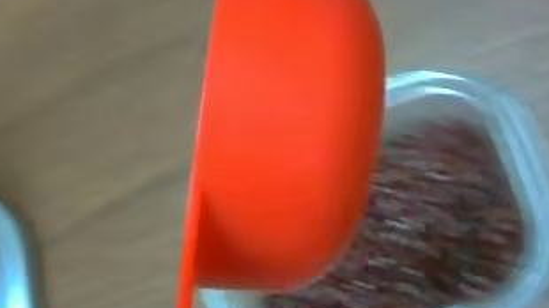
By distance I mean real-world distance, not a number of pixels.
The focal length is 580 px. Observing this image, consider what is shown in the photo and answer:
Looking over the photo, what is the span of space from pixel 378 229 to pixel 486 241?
0.174 feet

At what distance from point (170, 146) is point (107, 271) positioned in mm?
102

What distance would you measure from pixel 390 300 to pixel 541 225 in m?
0.082

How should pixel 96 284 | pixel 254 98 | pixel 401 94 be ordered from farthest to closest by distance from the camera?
pixel 96 284 → pixel 401 94 → pixel 254 98

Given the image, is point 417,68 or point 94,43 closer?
point 417,68

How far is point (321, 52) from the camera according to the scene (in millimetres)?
101

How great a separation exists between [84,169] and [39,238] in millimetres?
67

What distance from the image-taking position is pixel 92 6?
0.456m

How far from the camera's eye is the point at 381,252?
0.303 meters

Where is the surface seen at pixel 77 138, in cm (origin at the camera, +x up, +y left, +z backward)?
(1.2, 15.4, -43.4)

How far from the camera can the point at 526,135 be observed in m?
0.248

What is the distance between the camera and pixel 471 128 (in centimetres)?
29.3

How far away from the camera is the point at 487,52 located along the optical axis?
33.4cm

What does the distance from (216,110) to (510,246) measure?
21.5cm

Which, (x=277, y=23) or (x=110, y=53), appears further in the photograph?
(x=110, y=53)

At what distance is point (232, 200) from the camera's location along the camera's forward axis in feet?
0.317

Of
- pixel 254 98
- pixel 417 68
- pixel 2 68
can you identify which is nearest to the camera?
pixel 254 98

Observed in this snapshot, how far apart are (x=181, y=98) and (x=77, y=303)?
0.169 m

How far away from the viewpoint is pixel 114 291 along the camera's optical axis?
393 mm

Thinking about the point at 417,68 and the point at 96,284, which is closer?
the point at 417,68

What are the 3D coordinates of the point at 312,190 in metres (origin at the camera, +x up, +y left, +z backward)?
(-0.006, -0.006, -0.099)

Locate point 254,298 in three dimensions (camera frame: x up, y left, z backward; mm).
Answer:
(-78, 12, -307)

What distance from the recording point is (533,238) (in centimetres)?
24.0
